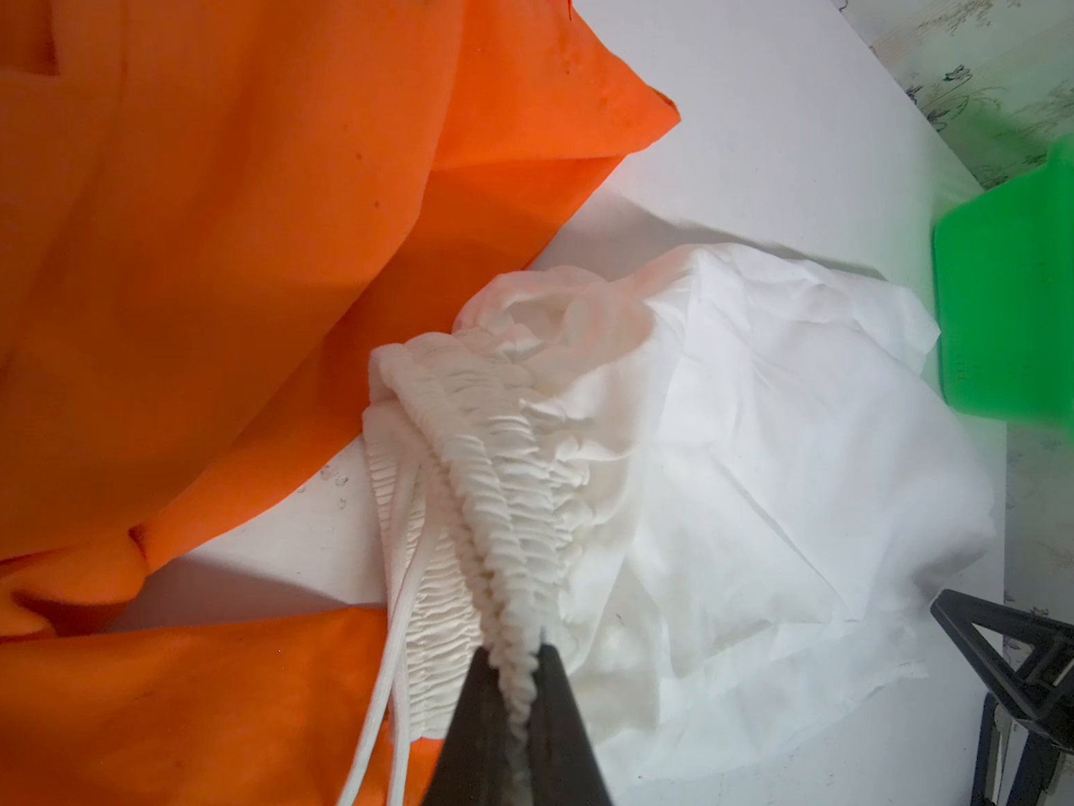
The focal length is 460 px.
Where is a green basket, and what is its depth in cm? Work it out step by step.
Position in the image: (1042, 297)
Opposite edges: (1031, 171), (1047, 425)
Span in pixels = sqrt((1047 - 1031)^2 + (425 - 171)^2) = 255 px
Actual span: about 21.4 cm
Depth = focal length * actual span / span in pixels = 460 * 21.4 / 255 = 38.6 cm
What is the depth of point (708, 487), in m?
0.270
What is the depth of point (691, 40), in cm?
29.5
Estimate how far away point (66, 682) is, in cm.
11.2
